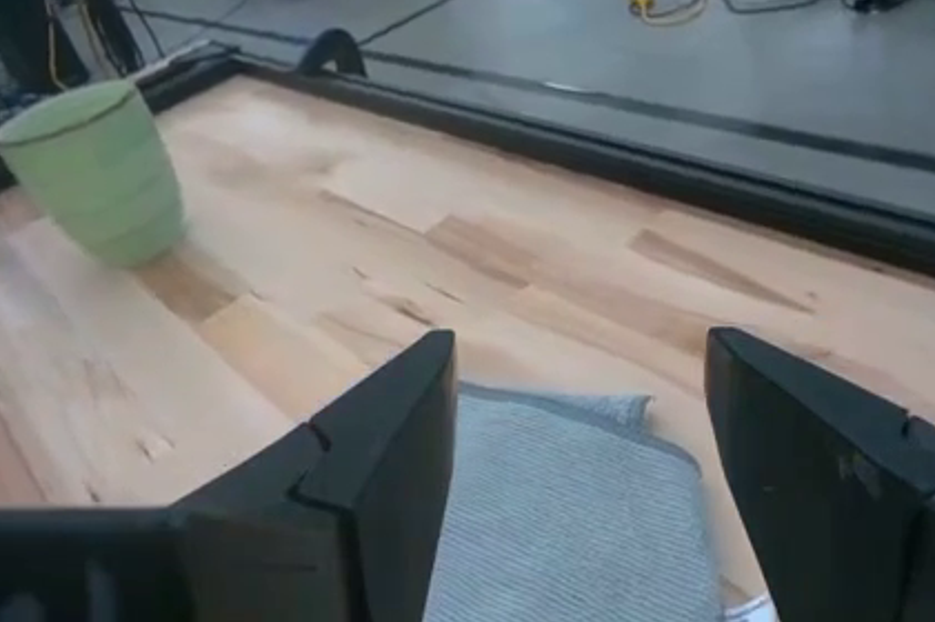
Prompt: If the green mug were knocked straight sideways toward the farther of the photo's left and right edges, which edge would it head for, left or right?
Response: right

Prompt: Scanning the photo from its right edge to its left, does the centre come after or before the green mug?
Response: before

